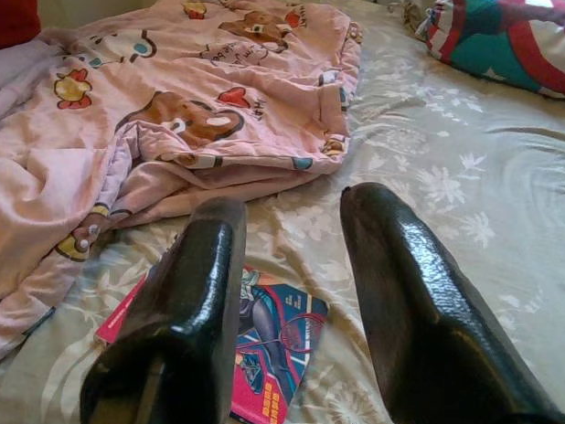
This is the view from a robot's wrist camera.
The surface at 5,60: less than 1000 millimeters from camera? yes
The surface at 346,396: less than 600 millimeters from camera? yes
The surface at 469,195: less than 930 millimeters from camera? yes
The surface at 79,299: less than 170 millimeters from camera? no
The surface at 71,352: less than 280 millimeters from camera? no
The surface at 157,223: less than 200 millimeters from camera? no
what is distance between the surface at 438,48 and the surface at 157,223
(Unit: millimeters) 841 millimeters
Camera distance of the surface at 438,48, in millimeters? 928 millimeters
